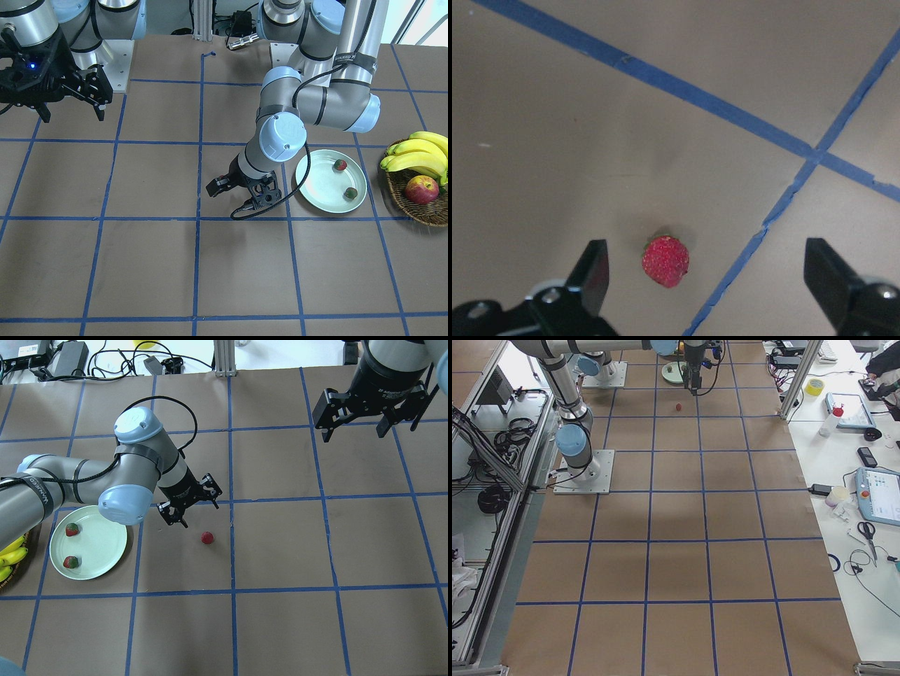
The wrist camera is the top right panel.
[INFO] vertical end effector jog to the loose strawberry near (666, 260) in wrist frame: Down: 31 millimeters.
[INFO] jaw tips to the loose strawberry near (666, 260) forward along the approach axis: 44 millimeters.
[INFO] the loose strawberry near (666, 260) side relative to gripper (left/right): Left.
